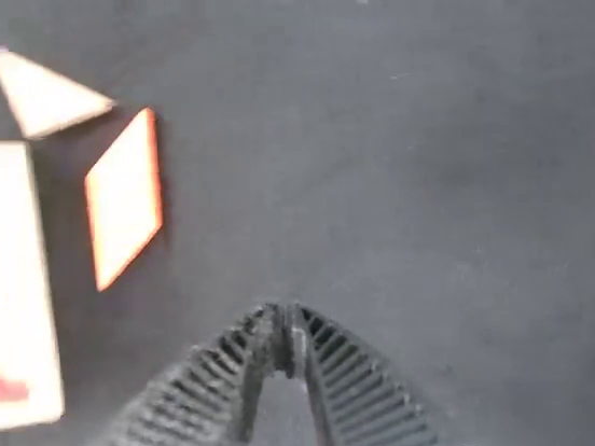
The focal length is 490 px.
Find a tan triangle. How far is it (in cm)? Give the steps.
Pixel: (44, 91)
Endpoints: (25, 137), (56, 72)
Size in the image = sqrt((56 - 25)^2 + (137 - 72)^2) = 72 px
Real size ≈ 3.0 cm
Distance from the camera = focal length * real size / size in the image = 490 * 3.0 / 72 = 20.4 cm
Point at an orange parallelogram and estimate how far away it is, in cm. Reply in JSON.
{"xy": [126, 198], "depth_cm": 20.0}
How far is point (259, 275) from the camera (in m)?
0.213
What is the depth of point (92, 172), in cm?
20.0
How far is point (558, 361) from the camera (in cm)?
21.6
